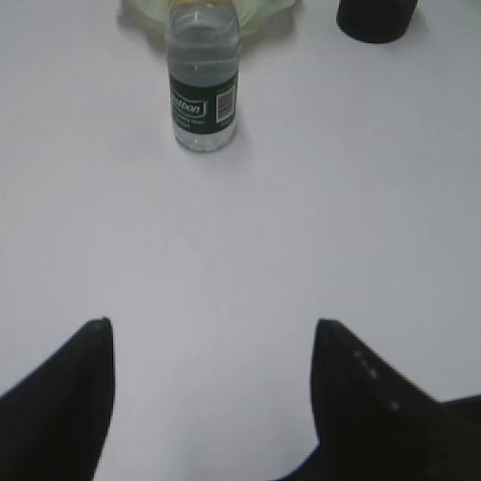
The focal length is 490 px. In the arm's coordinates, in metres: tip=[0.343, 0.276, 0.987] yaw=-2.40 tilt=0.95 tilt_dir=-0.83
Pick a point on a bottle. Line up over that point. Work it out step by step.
Bottle: at (203, 30)
Going straight down, the gripper lands at: (200, 473)
Error right in the image ≈ -0.002 m
Error up in the image ≈ 0.272 m
Image right, in the arm's axes = (cos(yaw), sin(yaw)) = (cos(-2.40), sin(-2.40)) = (-0.737, -0.675)
Image up, in the arm's axes = (-sin(yaw), cos(yaw)) = (0.675, -0.737)
Move = error right × image right + error up × image up = -0.002 × (-0.737, -0.675) + 0.272 × (0.675, -0.737) = (0.185, -0.199) m
Target = tip + move = (0.343, 0.276) + (0.185, -0.199) = (0.528, 0.077) m
Distance to move = √(0.185² + (-0.199)²) = 0.272 m
Lined up before the move (within 0.02 m)? 0.272 ≥ 0.02, so no
